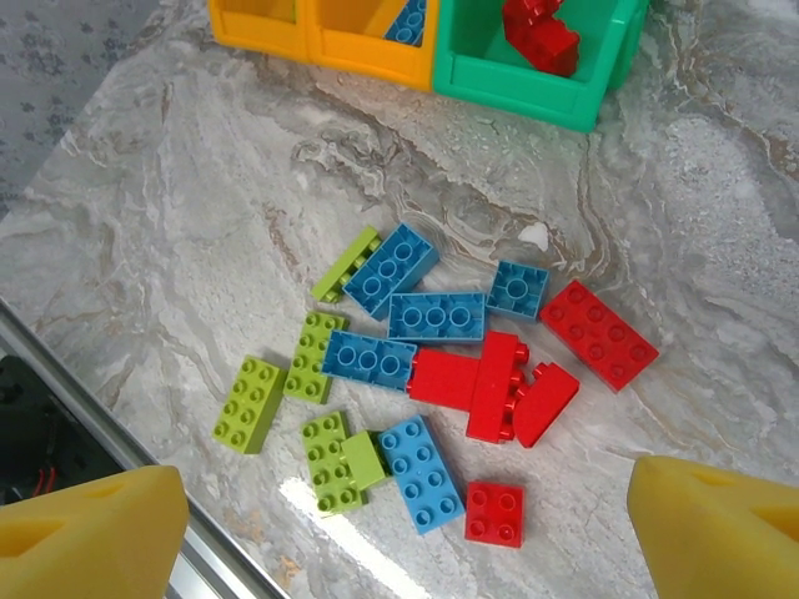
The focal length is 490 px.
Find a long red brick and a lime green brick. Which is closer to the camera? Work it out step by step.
Long red brick: pixel (598, 328), depth ≈ 28.5 cm
Lime green brick: pixel (247, 402), depth ≈ 34.7 cm
Depths: 28.5 < 34.7
Closer: long red brick
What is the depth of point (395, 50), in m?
0.362
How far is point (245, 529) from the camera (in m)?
0.340
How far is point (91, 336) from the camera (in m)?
0.441
